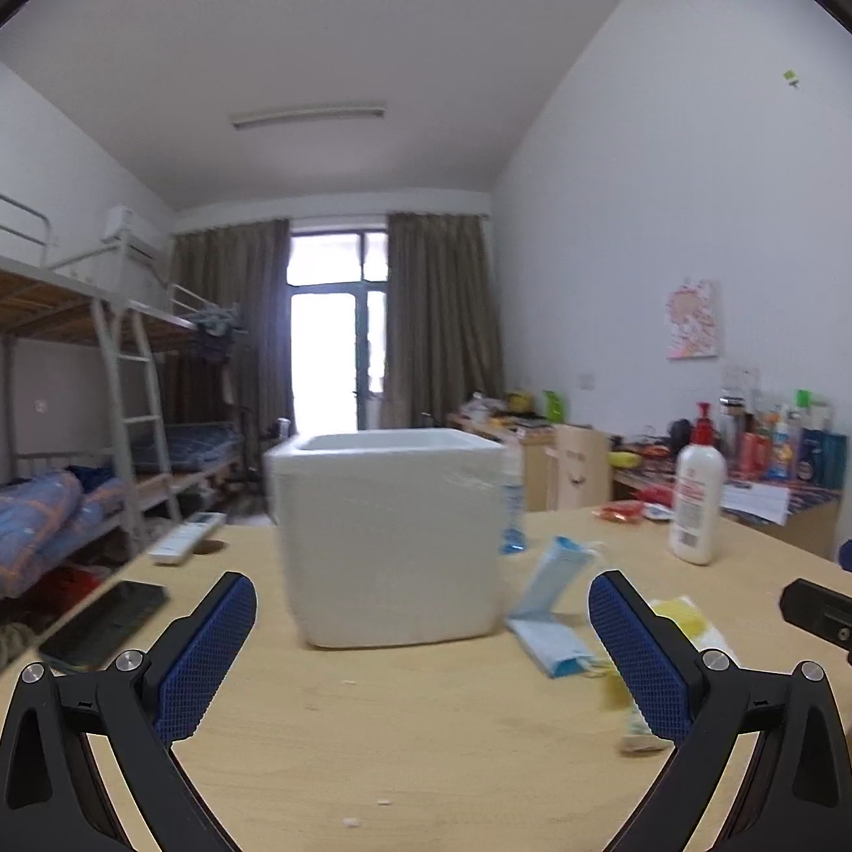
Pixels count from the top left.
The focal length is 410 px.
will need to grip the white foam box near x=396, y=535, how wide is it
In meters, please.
~0.174m
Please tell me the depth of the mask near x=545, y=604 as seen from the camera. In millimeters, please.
~329mm
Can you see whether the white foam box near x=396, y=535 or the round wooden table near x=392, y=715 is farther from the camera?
the white foam box
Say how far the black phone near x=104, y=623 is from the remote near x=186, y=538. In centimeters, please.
~22.4cm
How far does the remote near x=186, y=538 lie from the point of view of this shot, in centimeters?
~48.4cm
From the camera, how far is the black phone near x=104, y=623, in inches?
~10.5in
